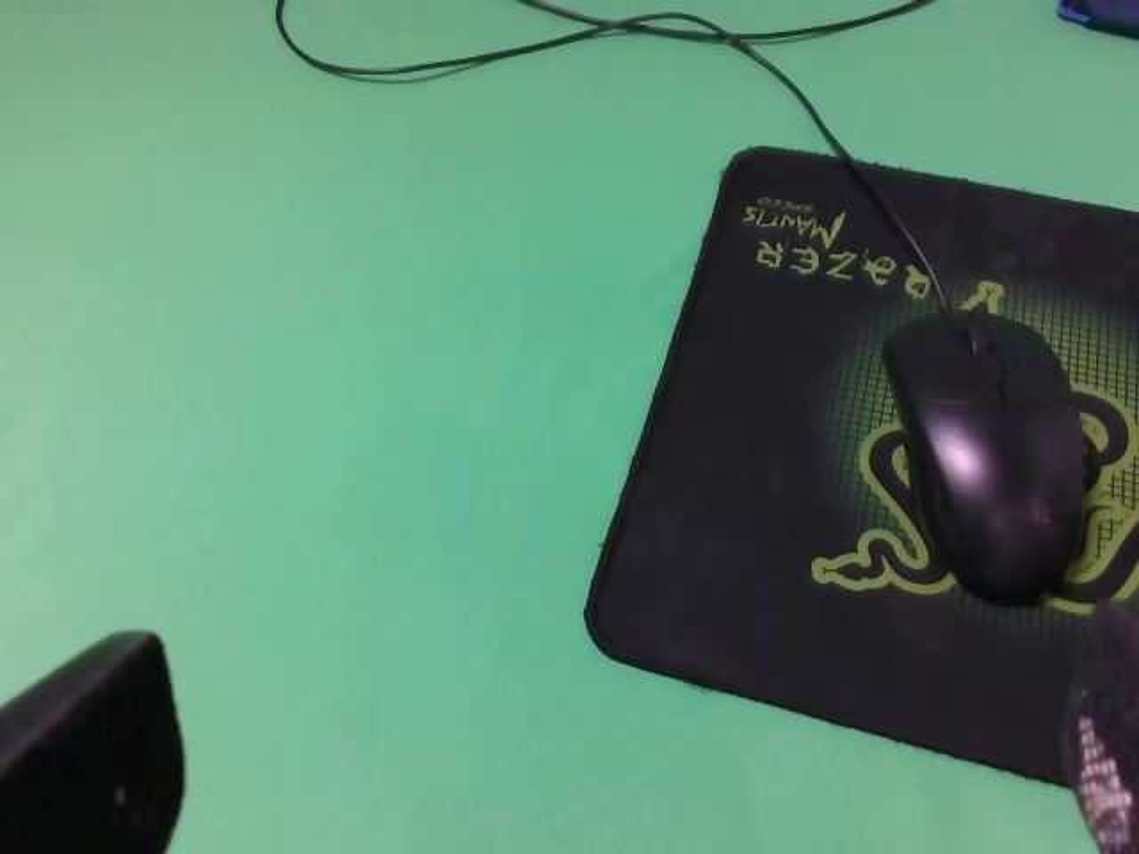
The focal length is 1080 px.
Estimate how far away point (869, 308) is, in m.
0.436
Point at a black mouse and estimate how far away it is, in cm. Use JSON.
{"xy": [983, 390], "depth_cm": 37.3}
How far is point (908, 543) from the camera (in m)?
0.380
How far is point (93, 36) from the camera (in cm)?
54.2
